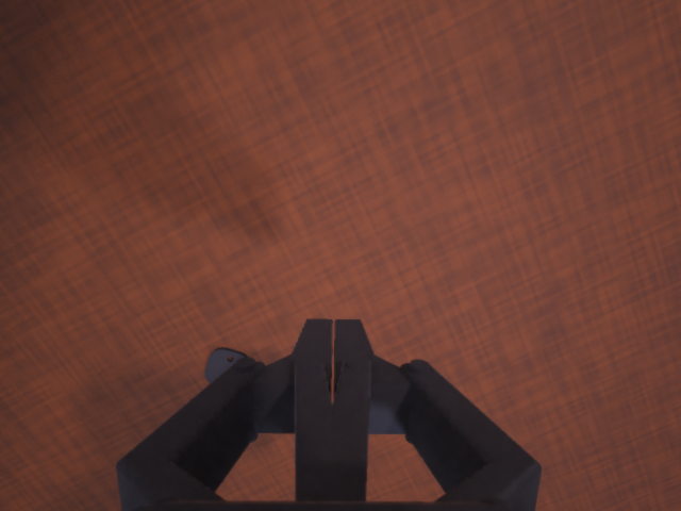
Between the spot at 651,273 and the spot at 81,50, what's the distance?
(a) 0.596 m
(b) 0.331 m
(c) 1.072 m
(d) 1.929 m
(b)
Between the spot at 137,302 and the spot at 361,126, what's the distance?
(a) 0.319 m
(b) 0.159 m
(b)
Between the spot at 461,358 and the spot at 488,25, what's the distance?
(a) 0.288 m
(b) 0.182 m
(b)
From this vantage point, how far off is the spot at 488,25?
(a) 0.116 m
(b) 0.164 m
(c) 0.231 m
(b)
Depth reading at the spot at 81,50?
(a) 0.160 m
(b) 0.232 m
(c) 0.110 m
(a)
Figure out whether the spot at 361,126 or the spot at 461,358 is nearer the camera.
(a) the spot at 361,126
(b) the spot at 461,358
(a)
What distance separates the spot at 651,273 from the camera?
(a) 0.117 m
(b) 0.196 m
(b)
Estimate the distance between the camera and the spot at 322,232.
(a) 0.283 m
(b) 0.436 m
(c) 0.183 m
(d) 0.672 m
(c)
